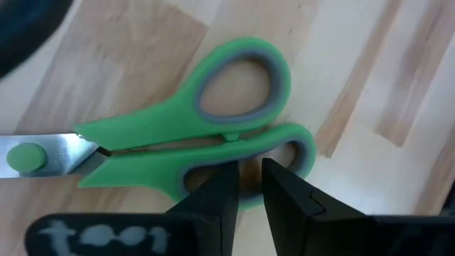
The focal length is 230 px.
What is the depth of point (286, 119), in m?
0.09
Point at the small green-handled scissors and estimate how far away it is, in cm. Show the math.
Pixel: (171, 125)
Edges: (83, 142), (284, 105)
Size in the image = sqrt((284 - 83)^2 + (142 - 105)^2) = 204 px
Physical size ≈ 7.3 cm
Depth = focal length * physical size / size in the image = 230 * 7.3 / 204 = 8.2 cm
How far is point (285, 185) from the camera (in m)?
0.07
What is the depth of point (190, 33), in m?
0.08
